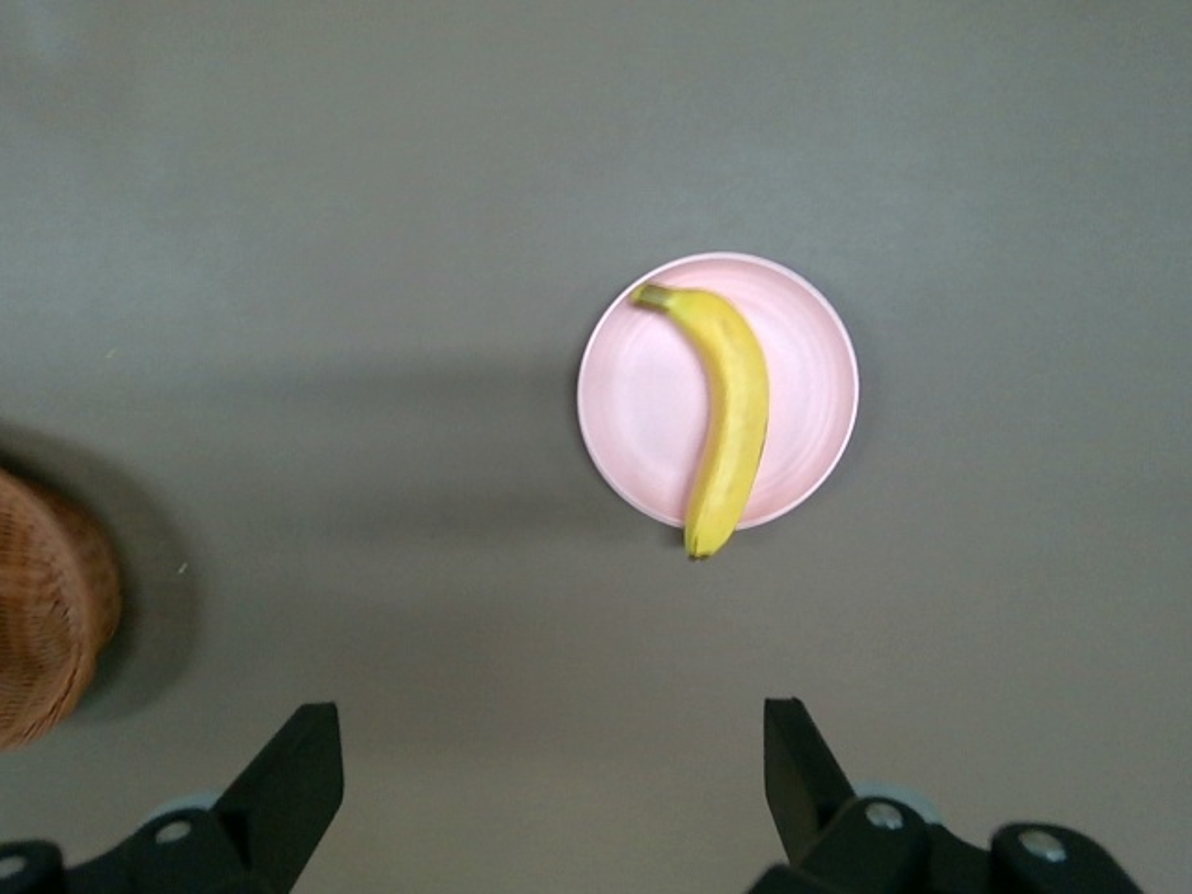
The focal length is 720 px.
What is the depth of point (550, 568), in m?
0.571
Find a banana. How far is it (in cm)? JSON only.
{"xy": [704, 317], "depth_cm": 48.7}
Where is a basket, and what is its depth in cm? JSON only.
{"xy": [67, 554], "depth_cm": 52.5}
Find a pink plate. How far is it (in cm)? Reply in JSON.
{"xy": [643, 392], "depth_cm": 53.0}
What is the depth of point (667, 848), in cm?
61.1
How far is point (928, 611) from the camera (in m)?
0.557
